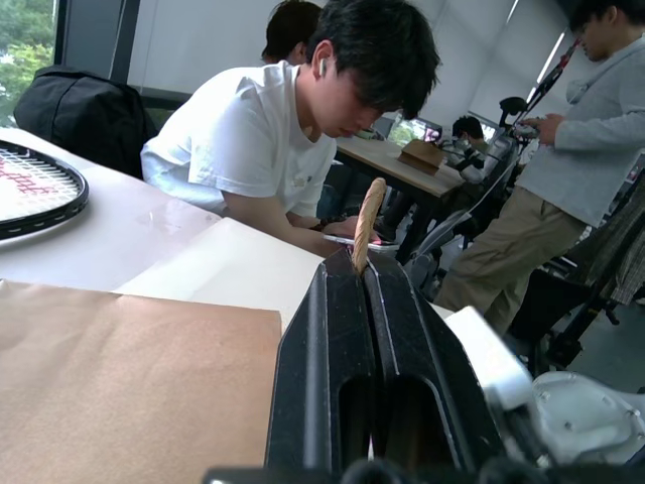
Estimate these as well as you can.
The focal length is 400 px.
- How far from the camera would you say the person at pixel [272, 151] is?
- The person at pixel [272, 151] sits about 77.4 centimeters away.
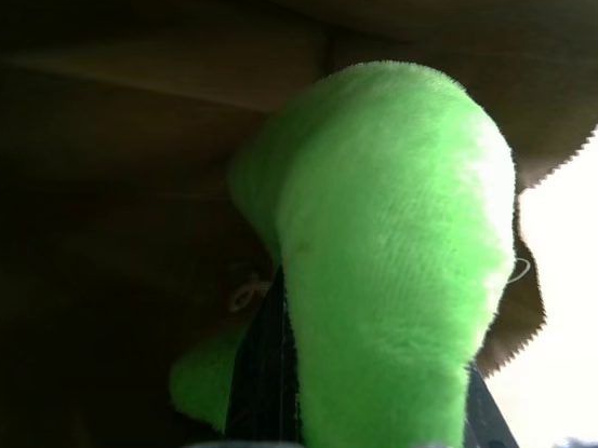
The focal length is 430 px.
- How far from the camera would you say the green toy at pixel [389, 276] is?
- The green toy at pixel [389, 276] sits about 6.0 centimeters away.
